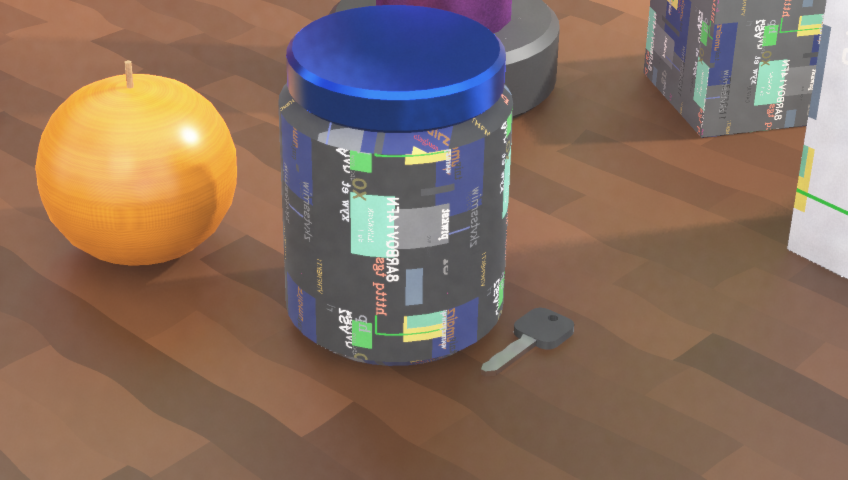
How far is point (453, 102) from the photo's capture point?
50.6 cm

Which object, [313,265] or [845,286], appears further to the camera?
[845,286]

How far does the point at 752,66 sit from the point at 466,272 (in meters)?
0.222

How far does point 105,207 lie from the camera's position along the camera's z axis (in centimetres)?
57.1

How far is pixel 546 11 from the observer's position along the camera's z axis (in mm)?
742

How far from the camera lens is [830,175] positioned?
1.963ft

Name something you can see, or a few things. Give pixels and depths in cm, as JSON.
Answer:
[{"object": "jar", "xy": [395, 182], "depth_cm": 51.2}]

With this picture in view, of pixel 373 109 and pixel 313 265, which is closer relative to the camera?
pixel 373 109

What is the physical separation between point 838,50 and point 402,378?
20.0 cm

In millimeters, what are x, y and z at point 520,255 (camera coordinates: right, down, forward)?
(38, 6, 622)

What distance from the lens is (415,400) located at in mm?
540

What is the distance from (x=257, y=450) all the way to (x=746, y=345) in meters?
0.183

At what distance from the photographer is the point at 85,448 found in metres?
0.516

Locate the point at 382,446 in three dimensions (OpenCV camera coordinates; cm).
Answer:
(-1.4, 6.8, 51.9)

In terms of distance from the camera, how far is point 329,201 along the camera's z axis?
523mm

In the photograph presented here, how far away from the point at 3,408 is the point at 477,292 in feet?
0.547

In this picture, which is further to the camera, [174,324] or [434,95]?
[174,324]

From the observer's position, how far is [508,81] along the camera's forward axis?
27.78 inches
